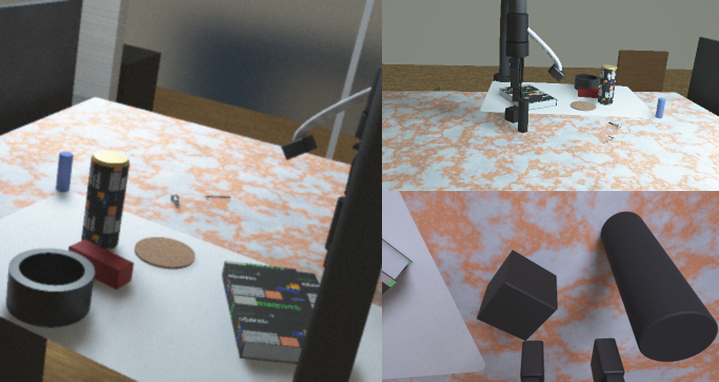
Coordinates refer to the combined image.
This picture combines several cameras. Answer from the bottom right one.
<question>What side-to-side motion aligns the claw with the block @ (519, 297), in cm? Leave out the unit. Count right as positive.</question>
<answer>-2.5</answer>
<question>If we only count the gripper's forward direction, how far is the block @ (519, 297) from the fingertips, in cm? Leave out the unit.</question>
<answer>4.0</answer>
